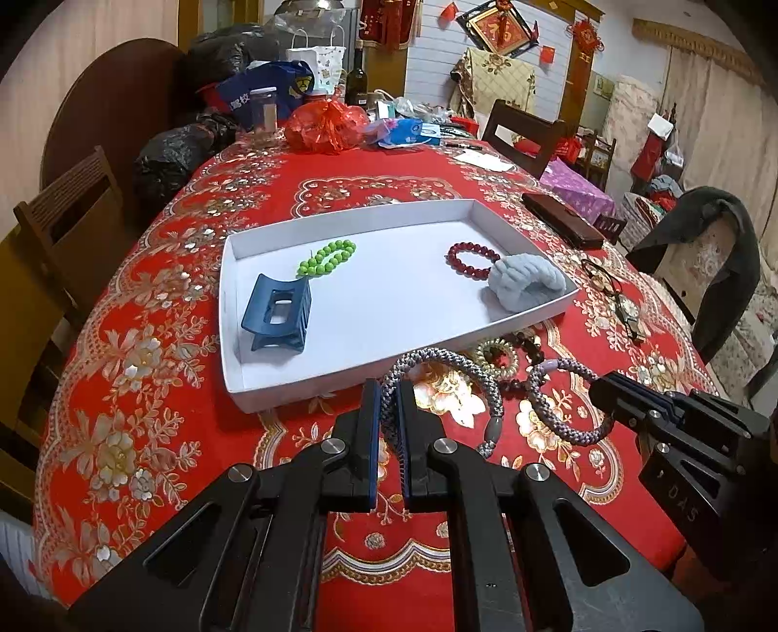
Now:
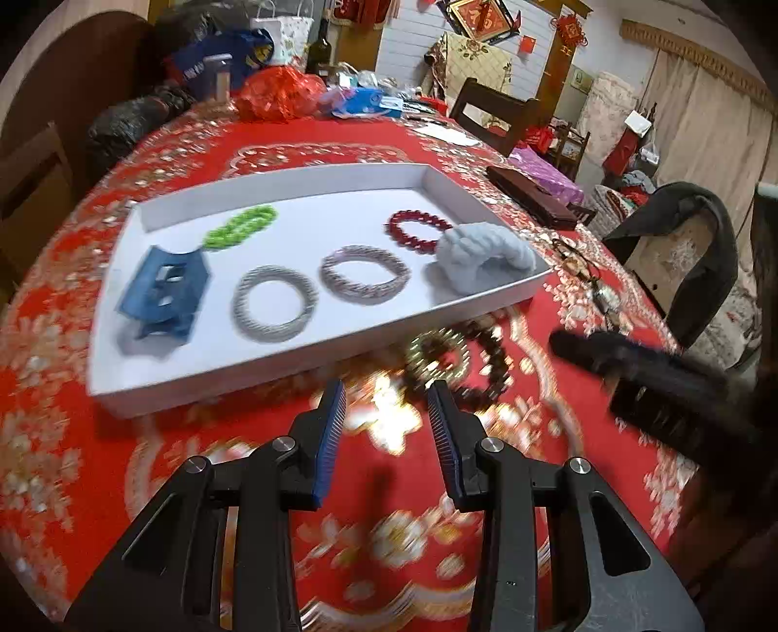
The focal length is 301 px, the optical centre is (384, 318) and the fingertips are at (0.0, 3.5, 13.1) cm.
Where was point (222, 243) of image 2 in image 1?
[315, 272]
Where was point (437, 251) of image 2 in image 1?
[489, 278]
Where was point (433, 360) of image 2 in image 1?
[492, 362]
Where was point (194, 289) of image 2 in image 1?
[305, 311]
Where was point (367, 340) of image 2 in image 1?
[444, 348]
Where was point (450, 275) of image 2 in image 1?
[500, 297]
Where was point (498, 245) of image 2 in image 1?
[536, 273]
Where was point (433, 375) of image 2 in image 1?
[491, 372]
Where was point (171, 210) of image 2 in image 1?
[258, 241]
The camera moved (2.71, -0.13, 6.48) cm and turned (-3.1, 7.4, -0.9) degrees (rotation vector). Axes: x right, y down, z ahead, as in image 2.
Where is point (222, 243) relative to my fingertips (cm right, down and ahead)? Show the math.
Match in image 1: (315, 272)
Lens distortion: too large to triangulate
Depth by eye: about 21.8 cm
Right of the camera: about -13.5 cm
Down from the camera: about -6.3 cm
From the fingertips = (right, down, depth) - fingertips = (-13.5, -6.3, 21.8) - (0.0, 3.5, 13.1) = (-13.5, -9.8, 8.7) cm
Between the fingers? no
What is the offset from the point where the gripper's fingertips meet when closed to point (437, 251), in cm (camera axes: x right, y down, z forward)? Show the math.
Match in image 1: (489, 278)
Lens distortion: small
Corrected for the turn = (489, 278) rotated by (3.1, -7.4, 0.9) degrees = (448, 264)
Shift in y = 264 - 251 = 13 px
Pixels from centre = 264 - 318 = -54 px
Depth = (focal length * move down - pixels from centre * move ahead) / shift = (301 * (-0.13) - (-54) * 6.48) / 13 = (-39.13 - (-349.92)) / 13 = 310.79 / 13 = 23.9 cm
Right of the camera: about 4.4 cm
Down from the camera: about -5.5 cm
From the fingertips = (right, down, depth) - fingertips = (4.4, -5.5, 23.9) - (0.0, 3.5, 13.1) = (4.4, -9.0, 10.8) cm
Between the fingers? no
